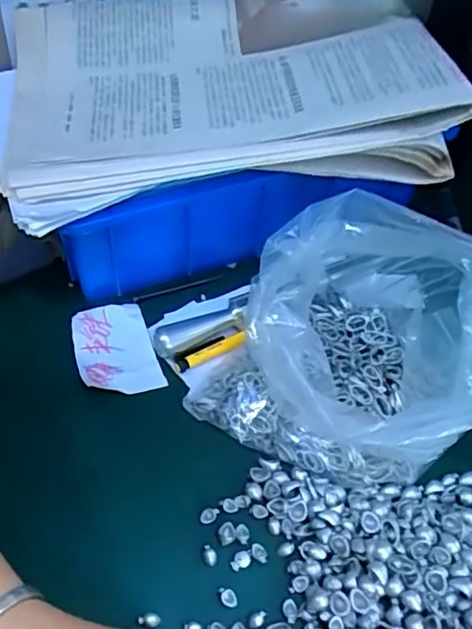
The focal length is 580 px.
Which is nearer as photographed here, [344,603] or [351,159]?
[344,603]

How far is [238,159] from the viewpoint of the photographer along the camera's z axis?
1.173ft

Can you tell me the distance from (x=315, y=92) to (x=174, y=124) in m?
0.087

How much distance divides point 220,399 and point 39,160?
0.185 metres

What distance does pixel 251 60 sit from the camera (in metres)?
0.419

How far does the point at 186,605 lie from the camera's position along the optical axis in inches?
11.38

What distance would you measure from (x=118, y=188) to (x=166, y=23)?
164 millimetres

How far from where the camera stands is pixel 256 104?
376 mm

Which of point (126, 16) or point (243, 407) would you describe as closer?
point (243, 407)

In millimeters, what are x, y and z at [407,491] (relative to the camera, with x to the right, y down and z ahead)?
(100, 104, 336)

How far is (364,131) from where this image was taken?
0.357 metres

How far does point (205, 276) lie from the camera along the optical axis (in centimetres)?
44.2

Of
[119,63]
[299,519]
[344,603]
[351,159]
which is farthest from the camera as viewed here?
[119,63]

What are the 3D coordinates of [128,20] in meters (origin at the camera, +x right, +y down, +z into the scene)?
(-0.081, -0.213, 0.447)

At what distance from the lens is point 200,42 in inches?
17.15

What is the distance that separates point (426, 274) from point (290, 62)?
164 mm

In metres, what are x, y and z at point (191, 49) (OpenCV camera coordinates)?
(-0.033, -0.185, 0.435)

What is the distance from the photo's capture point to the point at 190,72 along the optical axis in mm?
422

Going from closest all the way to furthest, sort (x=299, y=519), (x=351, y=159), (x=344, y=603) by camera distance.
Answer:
(x=344, y=603) < (x=299, y=519) < (x=351, y=159)

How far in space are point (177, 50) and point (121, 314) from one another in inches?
7.50

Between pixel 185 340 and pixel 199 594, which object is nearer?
pixel 199 594

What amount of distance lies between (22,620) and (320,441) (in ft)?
0.640

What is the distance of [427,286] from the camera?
1.299 ft
